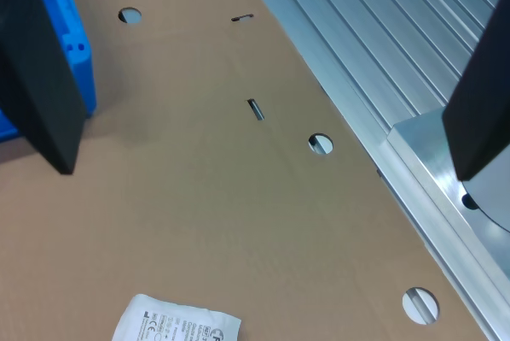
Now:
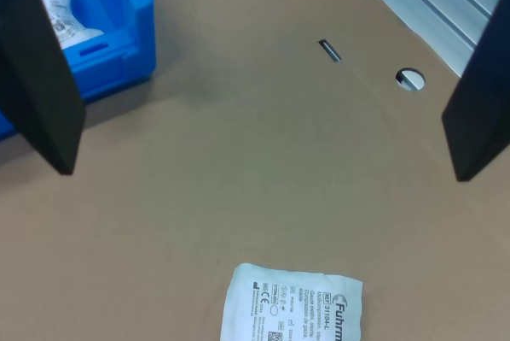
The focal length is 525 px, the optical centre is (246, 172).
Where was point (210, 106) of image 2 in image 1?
[140, 147]
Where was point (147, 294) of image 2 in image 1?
[53, 311]
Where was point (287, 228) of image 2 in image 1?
[189, 265]
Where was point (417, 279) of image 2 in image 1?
[292, 321]
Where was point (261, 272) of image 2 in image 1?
[154, 303]
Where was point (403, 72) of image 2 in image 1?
[316, 136]
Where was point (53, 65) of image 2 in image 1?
on the gripper
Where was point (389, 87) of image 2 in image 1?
[300, 148]
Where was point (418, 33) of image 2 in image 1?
[335, 103]
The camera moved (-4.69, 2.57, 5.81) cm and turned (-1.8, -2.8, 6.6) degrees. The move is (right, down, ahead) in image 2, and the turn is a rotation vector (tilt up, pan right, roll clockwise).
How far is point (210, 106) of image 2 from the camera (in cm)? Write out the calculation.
In image 1: (140, 147)
Lens distortion: small
With the camera's turn undone = (140, 147) rotated by (1.8, 2.8, -6.6) degrees = (163, 142)
Shift in x = 163 - 210 = -47 px
Pixels from centre = 163 - 246 = -83 px
Depth = (focal length × move right - pixels from centre × move ahead) / shift = (525 × (-4.69) - (-83) × 5.81) / (-47) = (-2462.25 - (-482.23)) / (-47) = -1980.02 / (-47) = 42.1 cm
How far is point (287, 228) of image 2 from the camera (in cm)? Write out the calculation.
In image 1: (189, 265)
Lens distortion: small
With the camera's turn undone = (189, 265) rotated by (1.8, 2.8, -6.6) degrees = (225, 252)
Shift in x = 225 - 287 = -62 px
Pixels from centre = 225 - 246 = -21 px
Depth = (focal length × move right - pixels from centre × move ahead) / shift = (525 × (-4.69) - (-21) × 5.81) / (-62) = (-2462.25 - (-122.01)) / (-62) = -2340.24 / (-62) = 37.7 cm
